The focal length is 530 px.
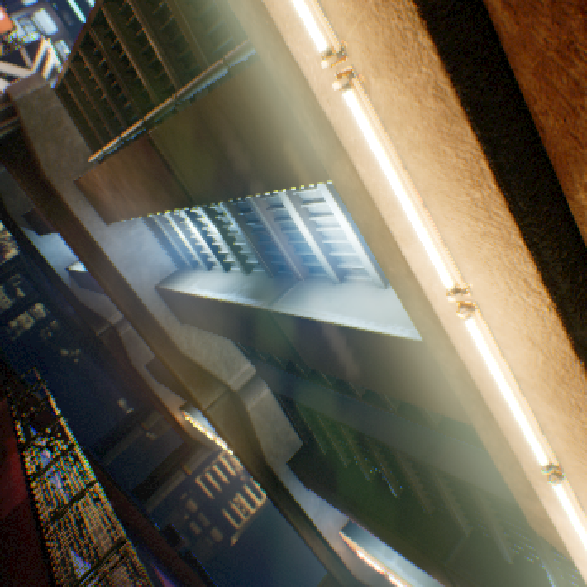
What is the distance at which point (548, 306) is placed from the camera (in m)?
4.36

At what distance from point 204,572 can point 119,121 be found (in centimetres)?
3386

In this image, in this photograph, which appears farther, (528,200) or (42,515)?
(42,515)

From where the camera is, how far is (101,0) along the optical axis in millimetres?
13025

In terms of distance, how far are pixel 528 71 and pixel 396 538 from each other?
810 inches

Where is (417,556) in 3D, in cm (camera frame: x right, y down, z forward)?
(465, 958, 2042)

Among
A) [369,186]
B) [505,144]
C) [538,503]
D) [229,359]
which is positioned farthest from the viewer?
[229,359]

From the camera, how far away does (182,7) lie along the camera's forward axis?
10.7 meters

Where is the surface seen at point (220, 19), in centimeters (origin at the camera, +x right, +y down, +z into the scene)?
(-143, -549, 1010)

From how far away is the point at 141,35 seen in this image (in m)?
13.1

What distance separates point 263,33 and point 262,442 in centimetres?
2334

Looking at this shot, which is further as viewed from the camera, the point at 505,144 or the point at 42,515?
the point at 42,515

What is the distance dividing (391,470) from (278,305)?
1081 centimetres

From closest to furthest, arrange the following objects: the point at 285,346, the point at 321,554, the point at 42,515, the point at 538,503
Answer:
the point at 538,503 → the point at 42,515 → the point at 285,346 → the point at 321,554

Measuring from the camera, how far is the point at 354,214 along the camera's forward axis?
6720 millimetres

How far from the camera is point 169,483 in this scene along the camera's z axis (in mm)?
52815

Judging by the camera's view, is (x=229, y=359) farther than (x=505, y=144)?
Yes

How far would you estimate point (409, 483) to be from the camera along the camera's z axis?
21080 mm

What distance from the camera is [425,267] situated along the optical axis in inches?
207

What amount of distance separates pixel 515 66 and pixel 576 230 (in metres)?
1.52

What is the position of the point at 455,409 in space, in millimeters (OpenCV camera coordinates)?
(3123, 2156, 10238)

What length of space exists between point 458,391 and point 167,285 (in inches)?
652

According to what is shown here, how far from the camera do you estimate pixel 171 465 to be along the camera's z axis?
5355 cm
